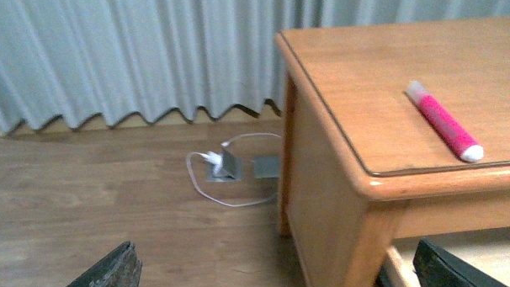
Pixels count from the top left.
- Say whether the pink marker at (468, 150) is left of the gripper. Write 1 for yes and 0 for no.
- 0
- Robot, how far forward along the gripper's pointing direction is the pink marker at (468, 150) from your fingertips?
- 18.2 centimeters more.
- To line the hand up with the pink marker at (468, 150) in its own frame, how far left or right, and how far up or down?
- It's 18.3 centimeters right and 4.6 centimeters down.
